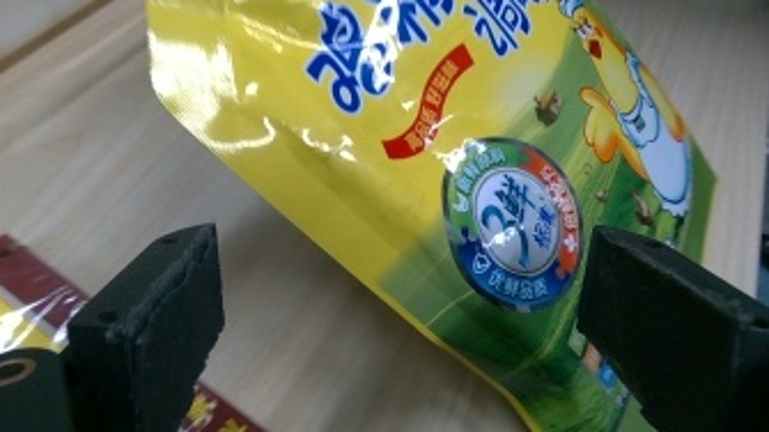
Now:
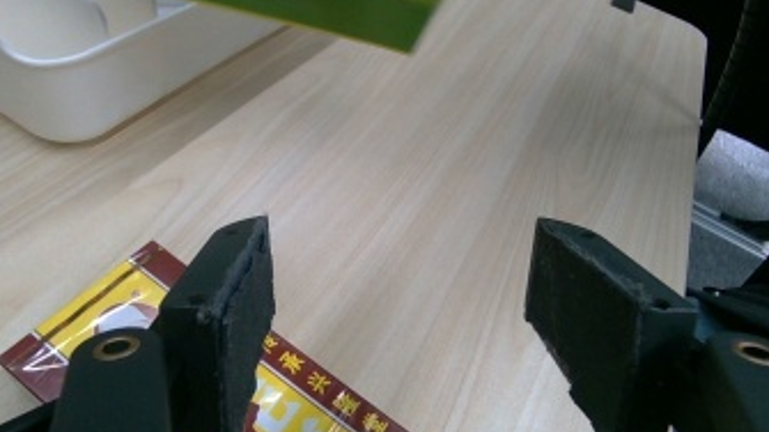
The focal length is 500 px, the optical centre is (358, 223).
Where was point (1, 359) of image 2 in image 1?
out of view
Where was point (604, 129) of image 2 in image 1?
[650, 35]
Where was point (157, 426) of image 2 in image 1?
on the gripper
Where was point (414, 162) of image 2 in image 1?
hidden
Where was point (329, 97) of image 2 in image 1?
hidden
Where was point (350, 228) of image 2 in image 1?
hidden
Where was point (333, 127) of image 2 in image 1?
hidden
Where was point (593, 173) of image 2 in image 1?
hidden
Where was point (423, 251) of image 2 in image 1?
hidden
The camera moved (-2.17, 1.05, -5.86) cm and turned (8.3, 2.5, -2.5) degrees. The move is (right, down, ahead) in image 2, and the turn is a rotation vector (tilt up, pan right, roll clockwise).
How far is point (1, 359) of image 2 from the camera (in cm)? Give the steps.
Match in image 1: out of view, so can't triangulate
Depth by eye ≈ 14.4 cm
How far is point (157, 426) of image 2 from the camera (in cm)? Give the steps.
Match in image 1: it moves with the camera, so can't triangulate
Depth by eye ≈ 5.3 cm
